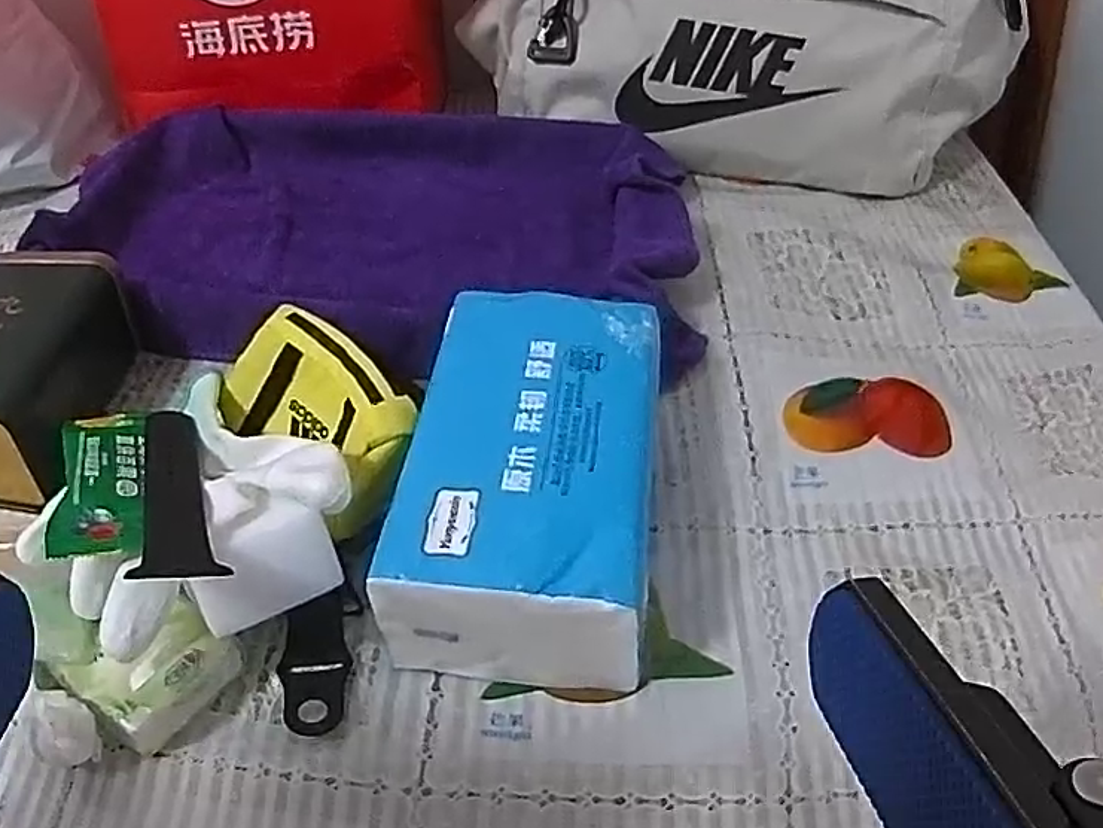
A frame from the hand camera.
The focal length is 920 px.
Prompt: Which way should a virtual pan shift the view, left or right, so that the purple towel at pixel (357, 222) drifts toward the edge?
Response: right

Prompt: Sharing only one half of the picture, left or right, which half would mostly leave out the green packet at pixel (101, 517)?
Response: right

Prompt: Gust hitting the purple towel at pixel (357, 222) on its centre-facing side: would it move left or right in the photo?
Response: left

